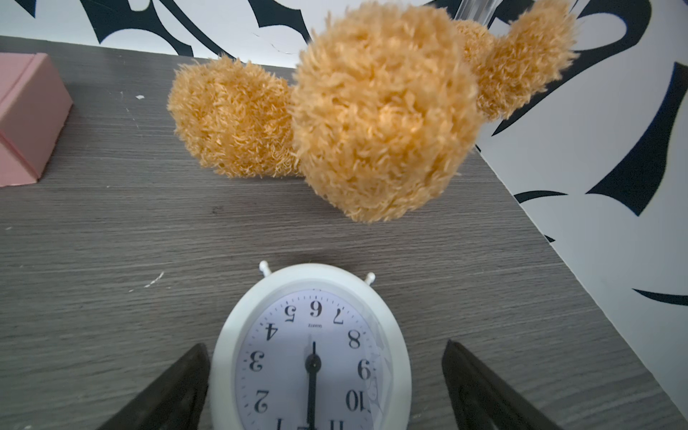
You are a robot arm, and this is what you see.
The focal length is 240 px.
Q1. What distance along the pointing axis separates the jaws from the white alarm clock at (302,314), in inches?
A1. Something like 0.9 inches.

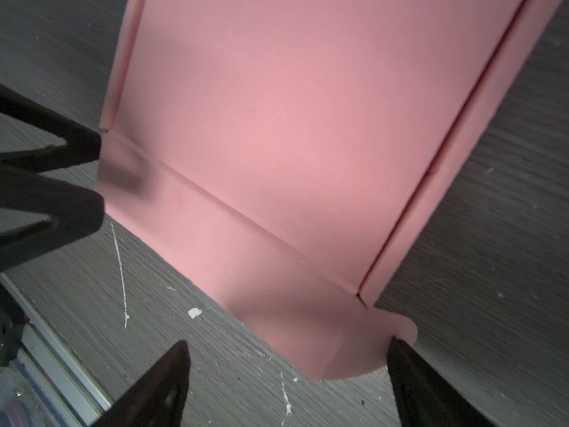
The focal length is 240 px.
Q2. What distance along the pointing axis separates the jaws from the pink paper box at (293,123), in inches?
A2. Something like 1.3 inches.

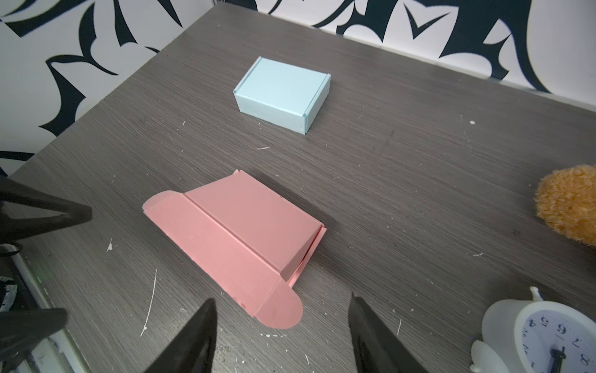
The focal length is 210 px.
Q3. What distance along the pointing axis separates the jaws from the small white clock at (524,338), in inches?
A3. Something like 2.1 inches.

